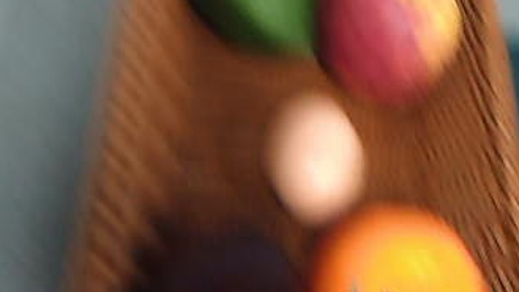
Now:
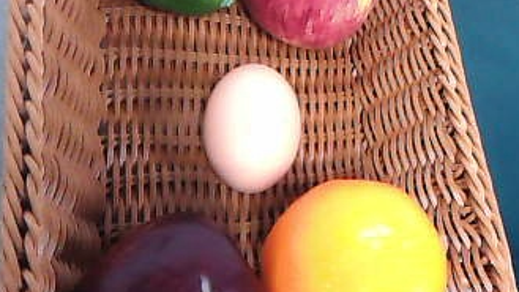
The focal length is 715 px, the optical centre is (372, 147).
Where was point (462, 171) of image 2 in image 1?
[512, 228]
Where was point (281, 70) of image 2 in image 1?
[351, 118]
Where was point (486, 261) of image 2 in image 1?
out of view
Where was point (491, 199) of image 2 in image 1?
out of view
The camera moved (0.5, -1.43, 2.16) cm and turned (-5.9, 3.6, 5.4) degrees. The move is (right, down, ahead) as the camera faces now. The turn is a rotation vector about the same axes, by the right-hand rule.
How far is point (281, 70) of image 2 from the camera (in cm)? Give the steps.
Match in image 1: (351, 118)
Lens distortion: small
Corrected for the turn = (351, 118) rotated by (5.9, -3.6, -5.4) degrees = (299, 48)
Disparity in y = 48 - 70 = -22 px
Pixels from centre = 48 - 147 = -99 px
Depth = (focal length * move down - pixels from centre * move ahead) / disparity = (715 * (-1.43) - (-99) * 2.16) / (-22) = (-1022.45 - (-213.84)) / (-22) = -808.61 / (-22) = 36.8 cm
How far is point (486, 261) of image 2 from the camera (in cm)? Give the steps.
Match in image 1: out of view, so can't triangulate
Estimated depth ~ 31.2 cm
